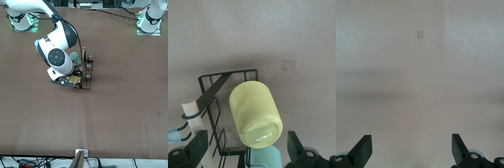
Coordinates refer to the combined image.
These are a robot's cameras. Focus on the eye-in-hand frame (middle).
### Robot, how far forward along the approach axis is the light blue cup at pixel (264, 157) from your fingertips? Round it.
Approx. 0.07 metres.

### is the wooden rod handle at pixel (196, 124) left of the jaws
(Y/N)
Y.

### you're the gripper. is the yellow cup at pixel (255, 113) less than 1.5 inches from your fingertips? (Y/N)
Y.

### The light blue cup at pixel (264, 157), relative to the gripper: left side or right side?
Right.

